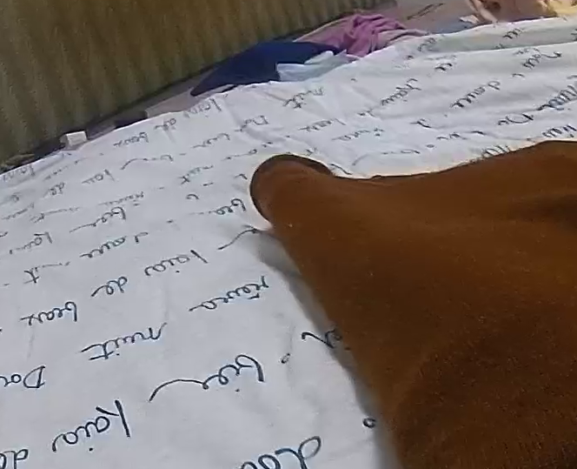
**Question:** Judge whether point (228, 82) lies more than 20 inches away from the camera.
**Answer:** yep

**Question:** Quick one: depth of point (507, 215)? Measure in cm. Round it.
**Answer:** 26 centimetres

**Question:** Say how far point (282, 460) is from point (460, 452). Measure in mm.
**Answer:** 83 millimetres

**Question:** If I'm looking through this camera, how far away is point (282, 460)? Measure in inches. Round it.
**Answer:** 8 inches

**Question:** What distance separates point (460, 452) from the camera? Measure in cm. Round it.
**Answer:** 15 centimetres

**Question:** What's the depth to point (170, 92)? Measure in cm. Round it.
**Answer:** 151 centimetres

